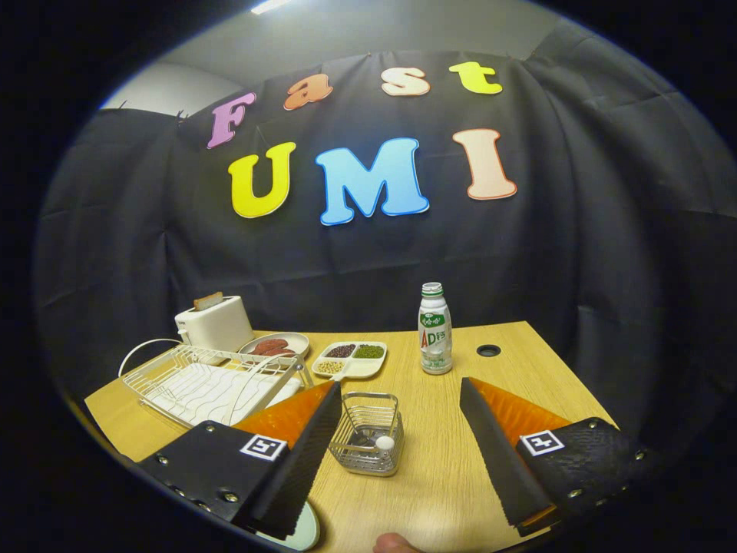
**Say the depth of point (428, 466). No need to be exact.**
I'd estimate 21 cm.

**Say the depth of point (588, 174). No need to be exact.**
I'd estimate 49 cm.

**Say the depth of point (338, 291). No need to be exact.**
I'd estimate 83 cm.

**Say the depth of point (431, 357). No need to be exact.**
I'd estimate 44 cm.

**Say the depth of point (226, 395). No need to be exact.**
I'd estimate 40 cm.

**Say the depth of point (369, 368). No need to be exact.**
I'd estimate 49 cm.

